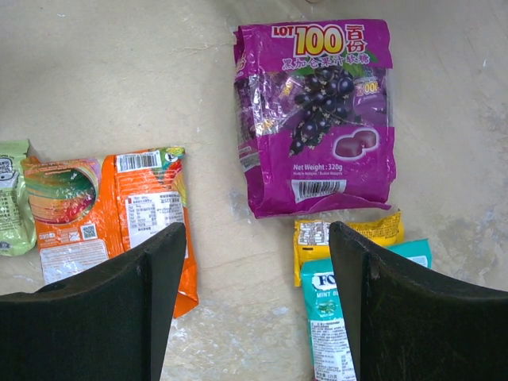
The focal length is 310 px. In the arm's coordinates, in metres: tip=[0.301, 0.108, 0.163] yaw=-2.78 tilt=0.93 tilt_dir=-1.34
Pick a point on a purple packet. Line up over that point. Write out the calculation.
Purple packet: pixel (311, 79)
Where the gripper would land: (231, 214)
Gap right in the image: about 0.058 m
Gap up in the image: about 0.108 m
Image right, in the arm's axes = (cos(yaw), sin(yaw)) = (cos(-2.78), sin(-2.78)) = (-0.935, -0.354)
Image up, in the arm's axes = (-sin(yaw), cos(yaw)) = (0.354, -0.935)
Move = gap right * image right + gap up * image up = 0.058 * (-0.935, -0.354) + 0.108 * (0.354, -0.935) = (-0.016, -0.122) m
Target = tip + move = (0.301, 0.108) + (-0.016, -0.122) = (0.285, -0.014) m
Distance to move = sqrt((-0.016)^2 + (-0.122)^2) = 0.123 m
Lined up to begin with (within 0.02 m)? 0.123 >= 0.02, so no
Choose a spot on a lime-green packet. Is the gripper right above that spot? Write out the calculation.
Lime-green packet: pixel (17, 220)
Where the gripper would land: (231, 214)
Gap right in the image: about -0.181 m
Gap up in the image: about -0.002 m
Image right, in the arm's axes = (cos(yaw), sin(yaw)) = (cos(-2.78), sin(-2.78)) = (-0.935, -0.354)
Image up, in the arm's axes = (-sin(yaw), cos(yaw)) = (0.354, -0.935)
Move = gap right * image right + gap up * image up = -0.181 * (-0.935, -0.354) + (-0.002) * (0.354, -0.935) = (0.169, 0.066) m
Target = tip + move = (0.301, 0.108) + (0.169, 0.066) = (0.470, 0.174) m
Distance to move = sqrt(0.169^2 + 0.066^2) = 0.181 m
Lined up (within 0.02 m)? 0.181 >= 0.02, so no
